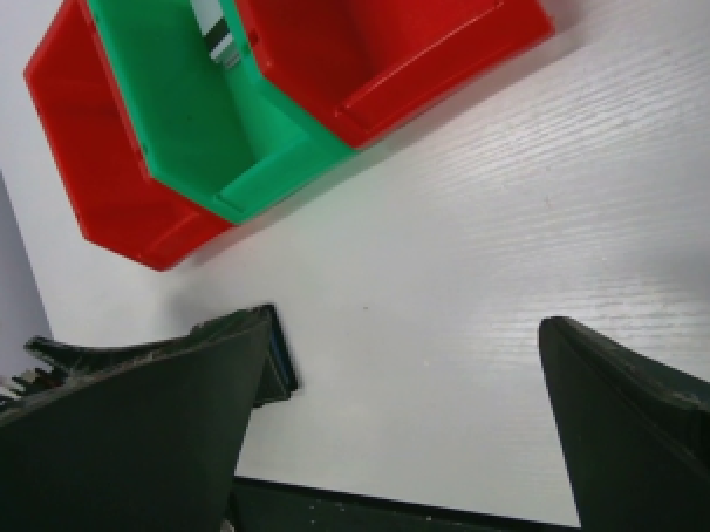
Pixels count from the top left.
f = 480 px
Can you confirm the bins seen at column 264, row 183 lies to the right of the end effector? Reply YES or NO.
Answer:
NO.
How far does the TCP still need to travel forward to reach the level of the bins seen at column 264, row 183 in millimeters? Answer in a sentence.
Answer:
The along-axis distance from the fingertips to the bins seen at column 264, row 183 works out to 151 millimetres.
